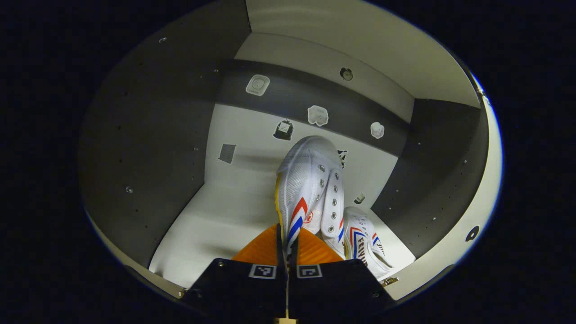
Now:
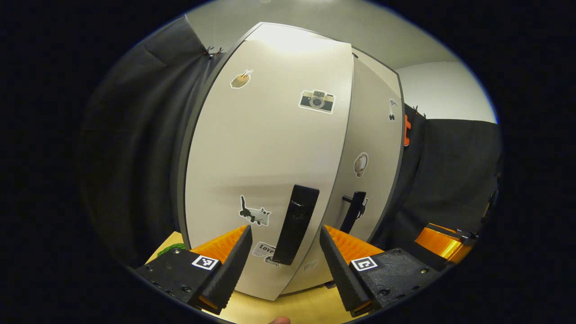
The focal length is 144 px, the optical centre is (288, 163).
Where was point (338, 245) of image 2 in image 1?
moved
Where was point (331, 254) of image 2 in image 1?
on the gripper
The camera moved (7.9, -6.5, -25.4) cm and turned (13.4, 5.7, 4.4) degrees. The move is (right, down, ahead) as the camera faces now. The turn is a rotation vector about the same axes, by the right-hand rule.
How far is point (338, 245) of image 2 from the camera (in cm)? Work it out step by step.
In image 1: it moved, so can't triangulate
Estimated depth: about 9.8 cm
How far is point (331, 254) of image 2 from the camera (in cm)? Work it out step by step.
In image 1: it moves with the camera, so can't triangulate
Estimated depth: about 9.1 cm
